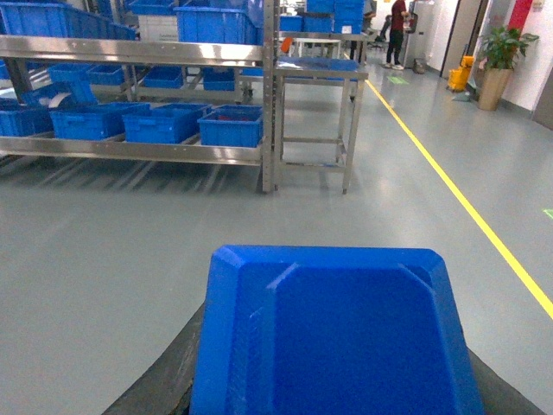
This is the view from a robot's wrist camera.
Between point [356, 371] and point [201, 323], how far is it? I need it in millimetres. 31 millimetres
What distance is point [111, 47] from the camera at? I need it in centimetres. 178.4 centimetres
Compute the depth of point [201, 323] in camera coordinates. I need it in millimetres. 69 millimetres
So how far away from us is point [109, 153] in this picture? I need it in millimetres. 2094 millimetres
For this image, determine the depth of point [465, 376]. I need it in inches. 2.4 inches
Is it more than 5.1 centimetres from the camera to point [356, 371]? yes
